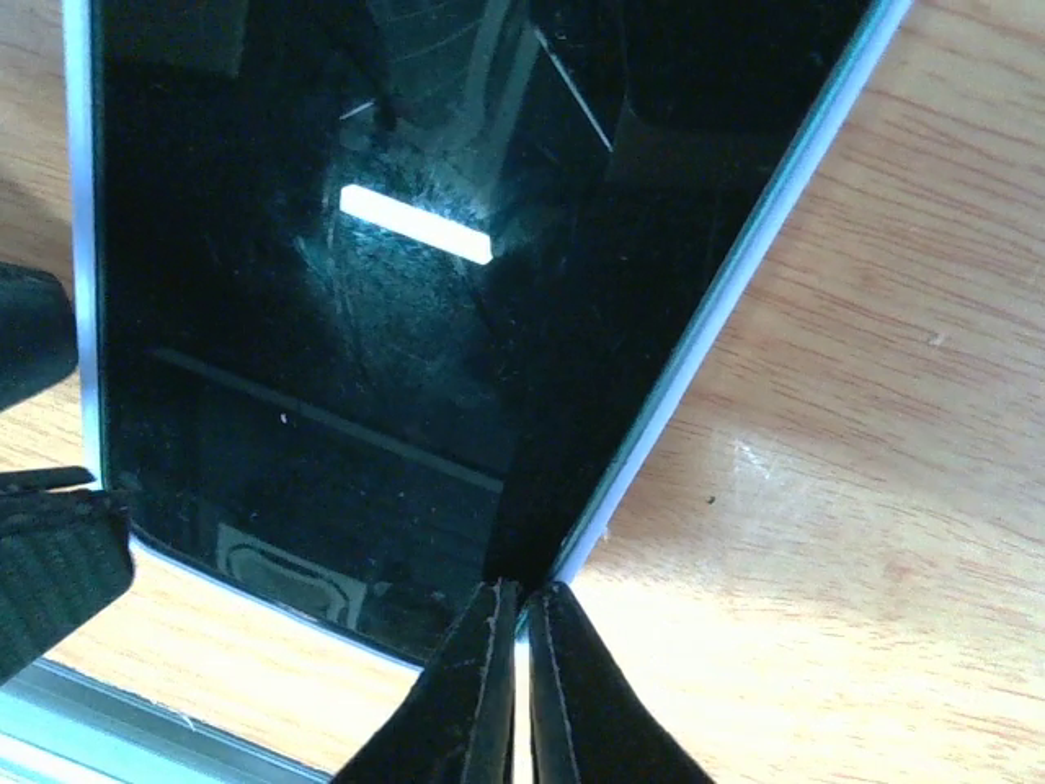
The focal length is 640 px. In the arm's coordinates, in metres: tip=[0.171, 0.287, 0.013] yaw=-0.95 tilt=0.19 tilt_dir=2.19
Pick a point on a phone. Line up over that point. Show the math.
Phone: pixel (418, 257)
Going straight down, the gripper lands at: (523, 609)
Offset right in the image ≈ -0.012 m
Offset up in the image ≈ 0.053 m
Image right, in the arm's axes = (cos(yaw), sin(yaw)) = (cos(-0.95), sin(-0.95)) = (0.582, -0.813)
Image up, in the arm's axes = (-sin(yaw), cos(yaw)) = (0.813, 0.582)
Move = offset right × image right + offset up × image up = -0.012 × (0.582, -0.813) + 0.053 × (0.813, 0.582) = (0.036, 0.041) m
Target = tip + move = (0.171, 0.287) + (0.036, 0.041) = (0.207, 0.328) m
Distance to move = √(0.036² + 0.041²) = 0.055 m
Lined up before moving (within 0.02 m)? 0.055 ≥ 0.02, so no
